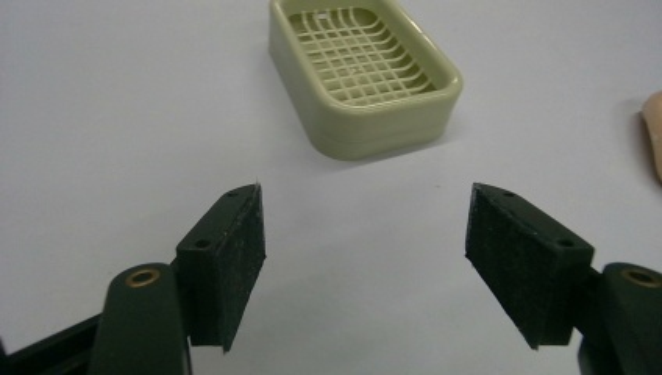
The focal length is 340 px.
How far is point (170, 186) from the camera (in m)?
0.165
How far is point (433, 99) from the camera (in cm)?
17.4
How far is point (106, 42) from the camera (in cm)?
22.3
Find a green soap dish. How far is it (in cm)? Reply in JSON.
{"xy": [373, 82], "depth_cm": 20.3}
